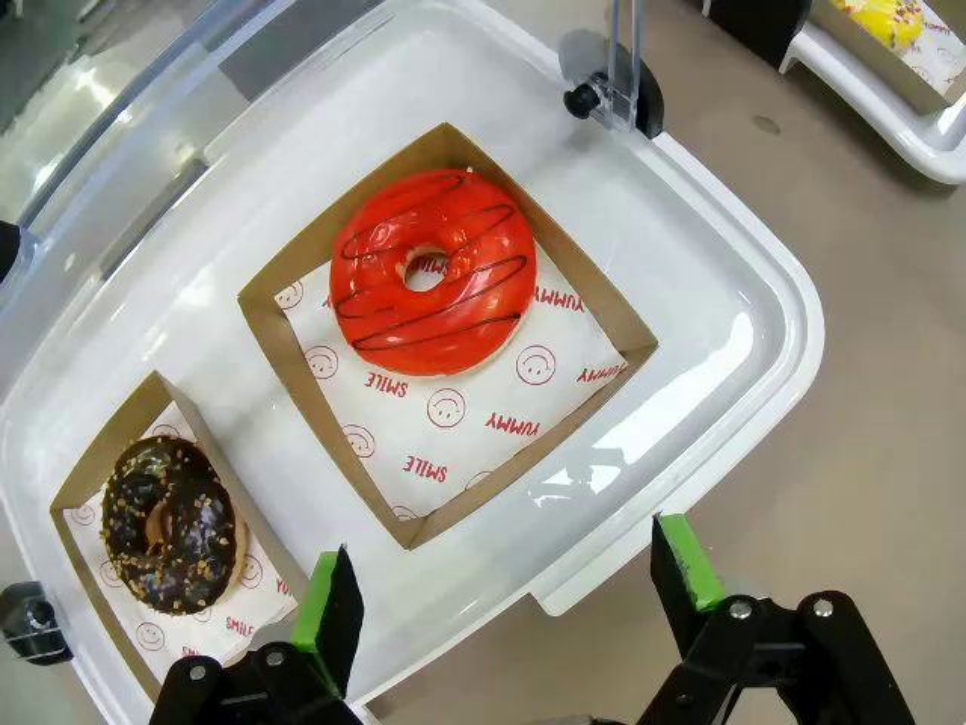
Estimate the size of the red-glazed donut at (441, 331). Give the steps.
True span ≈ 8.8 cm
Edges: (331, 272), (535, 272)
Span in the image = 535 − 331 = 204 px
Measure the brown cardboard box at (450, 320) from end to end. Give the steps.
True span ≈ 13.8 cm
Edges: (316, 433), (560, 228)
Span in the image = √((560 − 316)² + (433 − 228)²) = 319 px
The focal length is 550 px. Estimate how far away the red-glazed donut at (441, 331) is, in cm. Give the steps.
Distance from the camera = focal length × true span / span in the image = 550 × 8.8 / 204 = 23.7 cm
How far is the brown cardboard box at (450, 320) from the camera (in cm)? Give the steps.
Distance from the camera = focal length × true span / span in the image = 550 × 13.8 / 319 = 23.8 cm
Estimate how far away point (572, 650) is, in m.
0.229
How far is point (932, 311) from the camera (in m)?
0.221
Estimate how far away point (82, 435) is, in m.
0.284
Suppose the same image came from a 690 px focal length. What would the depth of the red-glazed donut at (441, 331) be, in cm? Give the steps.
Distance from the camera = focal length × true span / span in the image = 690 × 8.8 / 204 = 29.8 cm
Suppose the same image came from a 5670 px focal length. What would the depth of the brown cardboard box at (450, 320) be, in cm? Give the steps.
Distance from the camera = focal length × true span / span in the image = 5670 × 13.8 / 319 = 245.3 cm
